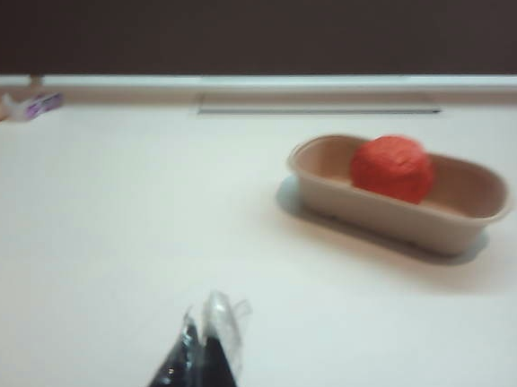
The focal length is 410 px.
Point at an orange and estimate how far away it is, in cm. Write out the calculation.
Pixel: (391, 167)
Opposite edges: (354, 154), (433, 177)
Size in the image = sqrt((433 - 354)^2 + (177 - 154)^2) = 82 px
True size ≈ 7.2 cm
Distance = focal length * true size / size in the image = 410 * 7.2 / 82 = 36.0 cm
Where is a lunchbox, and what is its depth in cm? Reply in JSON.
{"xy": [447, 227], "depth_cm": 31.5}
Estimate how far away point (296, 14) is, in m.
0.673
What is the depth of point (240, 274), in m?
0.331
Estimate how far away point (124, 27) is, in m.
0.697
